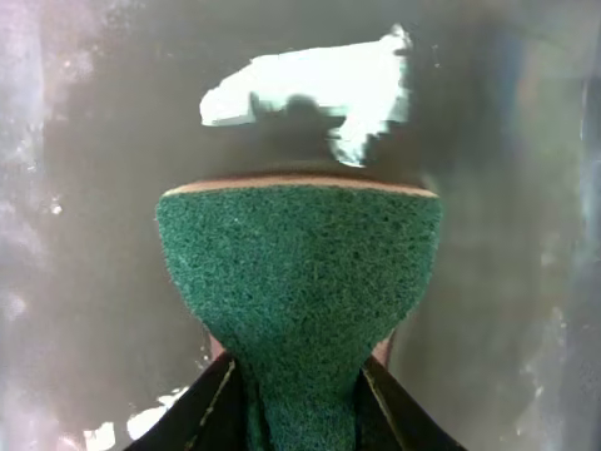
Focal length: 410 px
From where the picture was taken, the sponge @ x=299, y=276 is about 8 centimeters away.
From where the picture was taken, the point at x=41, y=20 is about 10 centimeters away.
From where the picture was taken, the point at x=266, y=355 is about 8 centimeters away.
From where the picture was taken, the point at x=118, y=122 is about 10 centimeters away.
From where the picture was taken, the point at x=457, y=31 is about 10 centimeters away.
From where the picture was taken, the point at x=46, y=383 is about 11 centimeters away.
